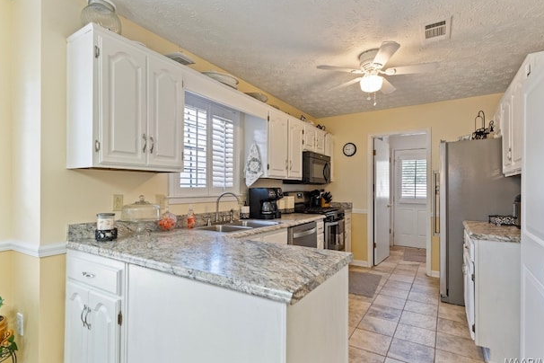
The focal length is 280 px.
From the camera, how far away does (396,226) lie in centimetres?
615

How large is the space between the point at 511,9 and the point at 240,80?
237cm

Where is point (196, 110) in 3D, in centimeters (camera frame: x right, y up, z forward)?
(-71, 66, 263)

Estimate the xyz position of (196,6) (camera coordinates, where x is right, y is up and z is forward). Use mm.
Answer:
(-518, 1193, 1907)

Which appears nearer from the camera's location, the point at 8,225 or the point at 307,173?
the point at 8,225

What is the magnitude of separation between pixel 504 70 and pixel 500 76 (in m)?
0.20

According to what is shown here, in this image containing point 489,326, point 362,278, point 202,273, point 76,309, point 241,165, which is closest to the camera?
point 202,273

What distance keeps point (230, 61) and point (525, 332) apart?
296 centimetres

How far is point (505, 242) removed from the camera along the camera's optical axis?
206 cm

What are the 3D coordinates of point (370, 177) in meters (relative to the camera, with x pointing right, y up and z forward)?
(1.61, 0.07, 4.54)

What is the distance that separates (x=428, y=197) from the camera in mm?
4067

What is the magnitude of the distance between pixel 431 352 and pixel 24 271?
293 centimetres

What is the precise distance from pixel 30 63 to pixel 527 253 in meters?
3.08

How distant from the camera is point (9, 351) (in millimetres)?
1686

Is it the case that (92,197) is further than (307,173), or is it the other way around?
(307,173)

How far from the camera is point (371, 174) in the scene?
179 inches

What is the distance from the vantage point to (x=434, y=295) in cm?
332

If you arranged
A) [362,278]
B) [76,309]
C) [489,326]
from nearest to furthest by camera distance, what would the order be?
[76,309] < [489,326] < [362,278]

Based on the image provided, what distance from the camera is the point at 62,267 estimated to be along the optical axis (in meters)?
1.73

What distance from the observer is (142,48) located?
1.82 metres

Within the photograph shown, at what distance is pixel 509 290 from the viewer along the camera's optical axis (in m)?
2.04

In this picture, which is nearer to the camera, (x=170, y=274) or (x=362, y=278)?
(x=170, y=274)

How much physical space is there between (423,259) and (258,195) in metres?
3.63
